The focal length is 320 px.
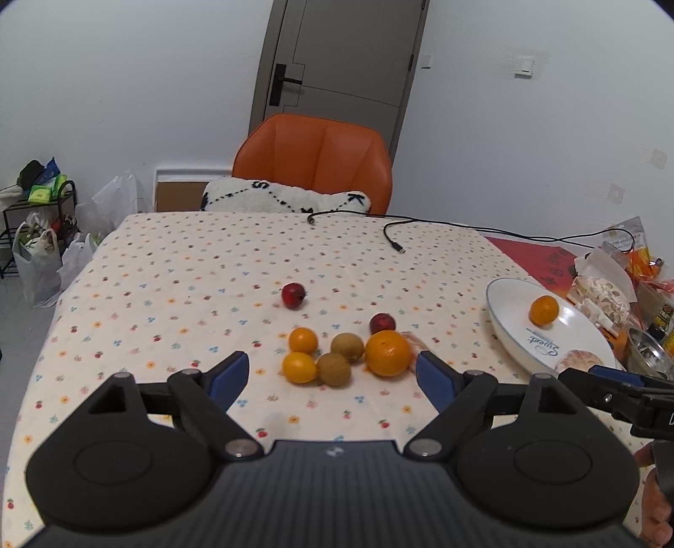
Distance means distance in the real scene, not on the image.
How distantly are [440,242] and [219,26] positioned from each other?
5.047ft

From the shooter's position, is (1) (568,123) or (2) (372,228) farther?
(1) (568,123)

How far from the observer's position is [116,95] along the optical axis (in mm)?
1103

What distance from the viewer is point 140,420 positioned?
6.0 centimetres

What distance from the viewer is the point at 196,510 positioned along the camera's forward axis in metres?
0.04

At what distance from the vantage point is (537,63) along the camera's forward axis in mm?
800

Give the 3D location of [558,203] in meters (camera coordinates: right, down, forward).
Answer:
(0.779, -0.273, 0.863)

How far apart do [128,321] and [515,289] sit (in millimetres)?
464

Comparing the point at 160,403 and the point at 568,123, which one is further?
the point at 568,123

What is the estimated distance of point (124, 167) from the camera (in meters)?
1.33

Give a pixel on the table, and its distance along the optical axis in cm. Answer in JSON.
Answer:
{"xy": [177, 269], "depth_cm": 32.8}

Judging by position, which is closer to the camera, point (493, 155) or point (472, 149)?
point (493, 155)

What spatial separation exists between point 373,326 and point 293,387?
103 millimetres

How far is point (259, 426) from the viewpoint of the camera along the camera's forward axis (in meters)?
0.19

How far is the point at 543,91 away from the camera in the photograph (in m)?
0.82

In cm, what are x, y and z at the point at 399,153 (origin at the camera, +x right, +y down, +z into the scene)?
(39.0, -77.5, 175.9)

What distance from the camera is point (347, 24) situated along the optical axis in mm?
1277

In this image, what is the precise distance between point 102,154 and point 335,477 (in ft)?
6.13
